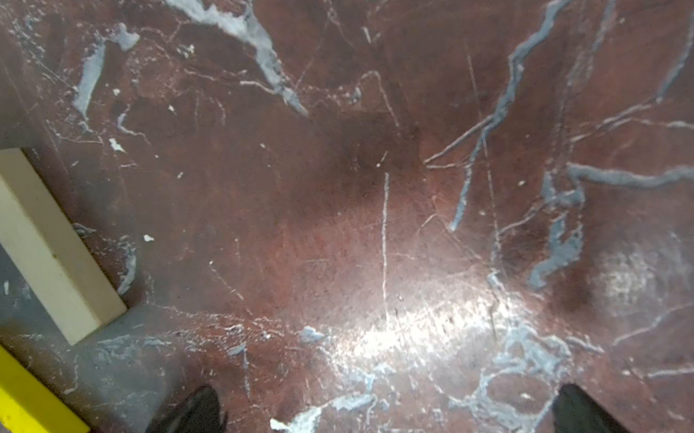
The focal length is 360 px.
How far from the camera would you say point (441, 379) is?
13.8 centimetres

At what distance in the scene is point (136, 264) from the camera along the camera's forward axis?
0.19m

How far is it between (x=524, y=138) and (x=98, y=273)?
0.20 meters

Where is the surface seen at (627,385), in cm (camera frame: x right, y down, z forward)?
(9.2, 5.2, 11.1)

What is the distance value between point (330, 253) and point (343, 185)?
0.087ft

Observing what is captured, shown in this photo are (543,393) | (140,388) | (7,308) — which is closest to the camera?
(543,393)

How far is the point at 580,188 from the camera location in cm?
10.0

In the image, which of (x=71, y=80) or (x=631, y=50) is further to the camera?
(x=71, y=80)

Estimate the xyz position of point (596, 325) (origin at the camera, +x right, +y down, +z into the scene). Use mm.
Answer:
(81, 33, 110)

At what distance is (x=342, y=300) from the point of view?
14.5 cm

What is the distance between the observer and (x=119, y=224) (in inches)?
7.17

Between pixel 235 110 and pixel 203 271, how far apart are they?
7.1cm

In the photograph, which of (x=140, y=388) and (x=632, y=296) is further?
(x=140, y=388)

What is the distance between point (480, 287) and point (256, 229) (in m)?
0.09

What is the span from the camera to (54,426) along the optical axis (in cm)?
23.7

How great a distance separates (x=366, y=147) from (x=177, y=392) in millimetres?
162

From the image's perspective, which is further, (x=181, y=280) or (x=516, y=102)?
(x=181, y=280)

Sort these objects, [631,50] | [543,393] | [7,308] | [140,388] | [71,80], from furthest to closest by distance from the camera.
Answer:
[7,308], [140,388], [71,80], [543,393], [631,50]

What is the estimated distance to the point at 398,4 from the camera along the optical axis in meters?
0.10

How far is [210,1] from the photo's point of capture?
0.426 feet

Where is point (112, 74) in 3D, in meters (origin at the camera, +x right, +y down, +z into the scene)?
(-0.095, -0.055, 0.157)

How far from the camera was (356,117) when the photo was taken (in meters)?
0.12

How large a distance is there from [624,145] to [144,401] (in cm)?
25.0
